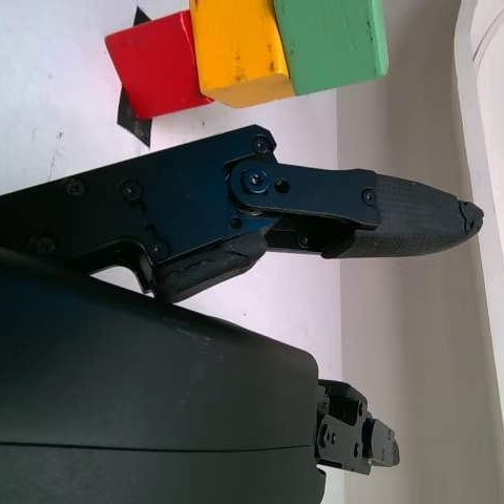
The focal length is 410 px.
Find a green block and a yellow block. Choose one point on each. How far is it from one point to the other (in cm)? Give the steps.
Green block: at (333, 37), depth ≈ 19.8 cm
Yellow block: at (243, 68), depth ≈ 20.8 cm
Difference in the image plane ≈ 4.6 cm
Depth difference = 20.8 - 19.8 = 1.0 cm
Straight-line distance = √(difference in the image plane² + depth difference²) = √(4.6² + 1.0²) = 4.7 cm
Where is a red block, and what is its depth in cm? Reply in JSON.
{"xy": [151, 53], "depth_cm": 21.8}
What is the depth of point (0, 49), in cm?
16.8
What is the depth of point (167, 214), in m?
0.082
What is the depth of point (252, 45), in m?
0.204
